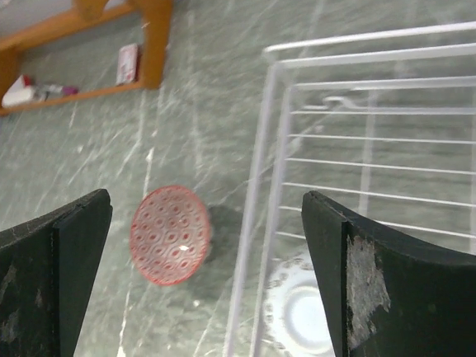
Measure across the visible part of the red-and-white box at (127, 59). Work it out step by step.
Physical size ≈ 6.8 cm
Edges: (126, 82), (129, 44)
Size in pixels = √((129 − 126)² + (82 − 44)²) = 38 px
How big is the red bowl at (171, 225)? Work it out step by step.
Physical size ≈ 11.7 cm
Edges: (169, 185), (169, 284)
Size in pixels = 284 − 185 = 99 px
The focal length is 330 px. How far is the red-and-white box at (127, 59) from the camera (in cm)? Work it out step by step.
Depth = focal length × physical size ÷ size in pixels = 330 × 6.8 ÷ 38 = 59.1 cm
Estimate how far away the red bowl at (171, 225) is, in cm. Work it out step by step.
Depth = focal length × physical size ÷ size in pixels = 330 × 11.7 ÷ 99 = 39.0 cm
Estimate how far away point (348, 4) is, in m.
0.41
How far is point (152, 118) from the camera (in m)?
0.53
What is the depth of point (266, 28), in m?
0.46
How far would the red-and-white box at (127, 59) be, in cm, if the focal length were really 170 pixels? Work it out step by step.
Depth = focal length × physical size ÷ size in pixels = 170 × 6.8 ÷ 38 = 30.4 cm
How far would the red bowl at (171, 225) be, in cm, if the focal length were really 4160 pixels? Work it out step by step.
Depth = focal length × physical size ÷ size in pixels = 4160 × 11.7 ÷ 99 = 491.6 cm
